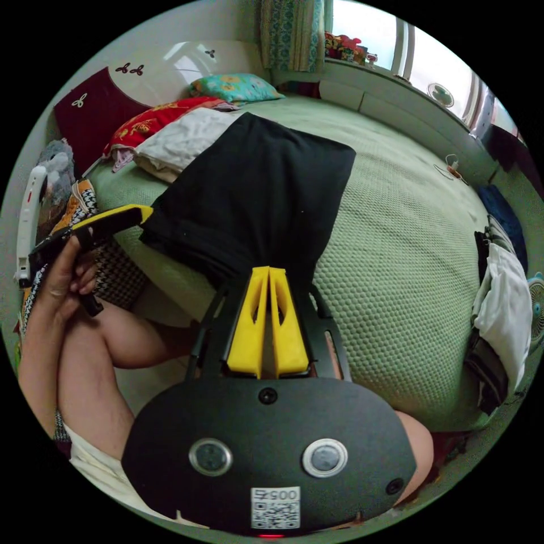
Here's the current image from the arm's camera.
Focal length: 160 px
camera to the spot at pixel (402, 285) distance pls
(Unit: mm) 188 millimeters.
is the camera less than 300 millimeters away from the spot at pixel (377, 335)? Yes.
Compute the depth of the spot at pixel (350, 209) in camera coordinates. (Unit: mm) 246 millimeters.
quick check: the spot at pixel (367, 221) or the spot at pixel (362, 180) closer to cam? The spot at pixel (367, 221).
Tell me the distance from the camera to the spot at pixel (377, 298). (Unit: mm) 184 millimeters.
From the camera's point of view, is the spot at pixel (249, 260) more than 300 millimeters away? No.
